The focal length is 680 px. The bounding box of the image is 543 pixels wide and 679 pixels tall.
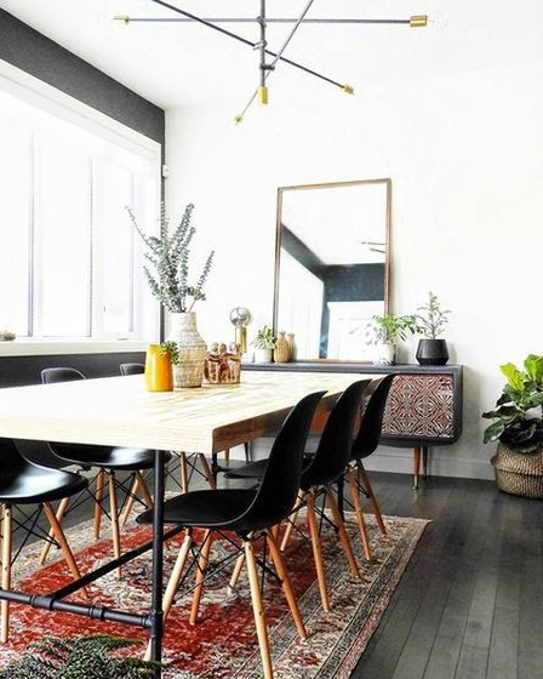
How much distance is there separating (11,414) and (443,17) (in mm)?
2195

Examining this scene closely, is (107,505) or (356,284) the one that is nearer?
(107,505)

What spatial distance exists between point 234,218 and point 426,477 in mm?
2625

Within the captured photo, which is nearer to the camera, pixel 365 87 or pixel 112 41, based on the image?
pixel 112 41

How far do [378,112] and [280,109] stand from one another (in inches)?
32.7

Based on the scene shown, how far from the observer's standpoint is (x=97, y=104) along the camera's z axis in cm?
498

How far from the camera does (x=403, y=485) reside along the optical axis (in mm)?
4793

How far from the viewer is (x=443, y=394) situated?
15.2ft

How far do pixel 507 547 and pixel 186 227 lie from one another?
7.16 ft

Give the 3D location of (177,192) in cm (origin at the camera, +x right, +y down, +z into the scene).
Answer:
(-84, -132, 599)

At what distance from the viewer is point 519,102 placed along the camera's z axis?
16.1 feet

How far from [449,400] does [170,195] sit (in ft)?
9.99

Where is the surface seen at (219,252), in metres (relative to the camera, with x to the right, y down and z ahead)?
(-0.45, -0.76, 5.88)

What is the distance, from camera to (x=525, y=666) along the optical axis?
218 cm

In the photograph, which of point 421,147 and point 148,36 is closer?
point 148,36

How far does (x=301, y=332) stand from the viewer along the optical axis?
5532mm

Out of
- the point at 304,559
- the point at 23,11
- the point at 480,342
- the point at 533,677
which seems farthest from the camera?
the point at 480,342

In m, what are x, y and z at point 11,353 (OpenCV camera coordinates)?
(-1.58, 0.08, 4.10)

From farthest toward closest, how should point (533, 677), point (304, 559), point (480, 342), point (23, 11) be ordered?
point (480, 342) > point (23, 11) > point (304, 559) > point (533, 677)

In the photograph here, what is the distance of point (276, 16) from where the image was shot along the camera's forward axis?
13.3 ft

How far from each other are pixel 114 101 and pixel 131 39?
0.85 m

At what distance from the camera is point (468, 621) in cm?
250

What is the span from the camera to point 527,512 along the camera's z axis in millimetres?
4050
